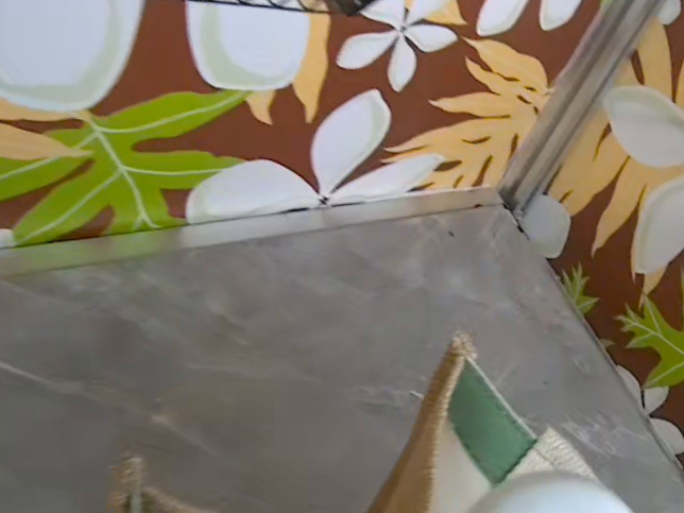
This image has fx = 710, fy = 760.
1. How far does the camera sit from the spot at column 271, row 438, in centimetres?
48.9 cm.
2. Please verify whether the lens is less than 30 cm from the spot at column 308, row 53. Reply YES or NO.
NO.
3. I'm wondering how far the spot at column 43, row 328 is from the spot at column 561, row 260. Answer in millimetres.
481 mm.
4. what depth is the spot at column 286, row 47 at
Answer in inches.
20.4 in.
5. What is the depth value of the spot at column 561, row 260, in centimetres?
74.7 cm.
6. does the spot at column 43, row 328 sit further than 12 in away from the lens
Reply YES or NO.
YES.
